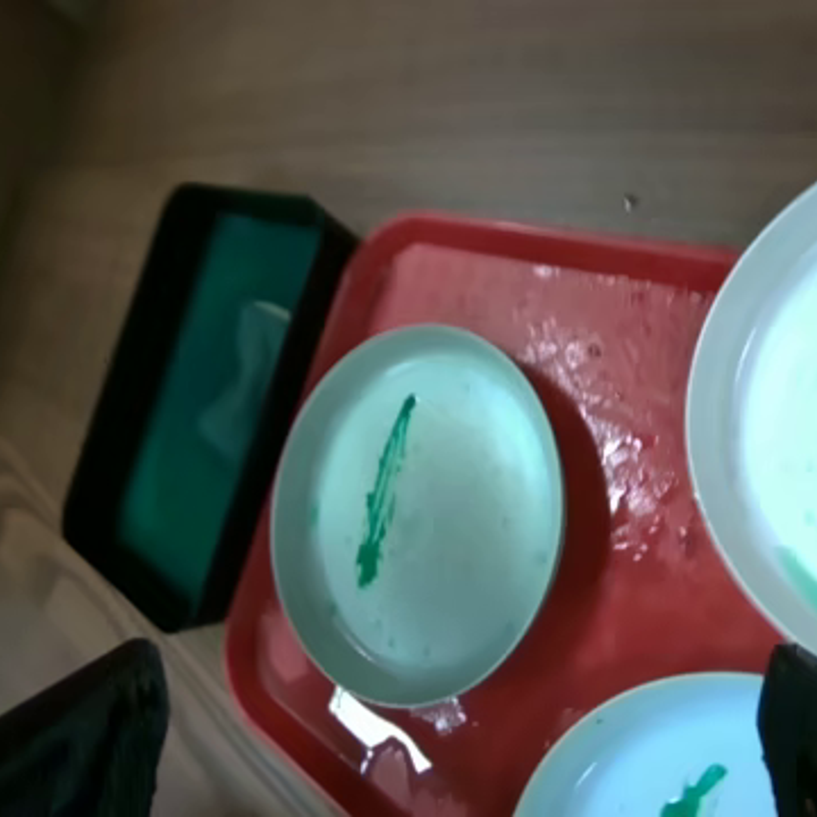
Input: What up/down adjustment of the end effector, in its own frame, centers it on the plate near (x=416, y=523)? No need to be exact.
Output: 5 inches down.
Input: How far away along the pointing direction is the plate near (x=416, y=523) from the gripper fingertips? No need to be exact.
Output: 9 inches.
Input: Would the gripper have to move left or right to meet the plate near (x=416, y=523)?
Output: Left.
